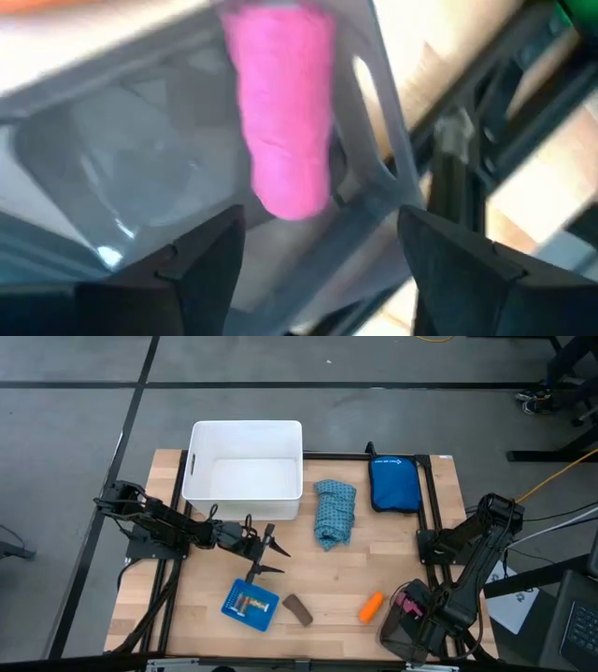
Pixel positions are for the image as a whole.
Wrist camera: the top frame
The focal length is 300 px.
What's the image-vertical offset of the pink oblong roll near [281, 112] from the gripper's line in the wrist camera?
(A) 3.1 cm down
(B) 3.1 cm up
B
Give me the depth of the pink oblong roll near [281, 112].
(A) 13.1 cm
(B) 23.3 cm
A
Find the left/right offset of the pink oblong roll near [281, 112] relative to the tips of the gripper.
1.8 cm left
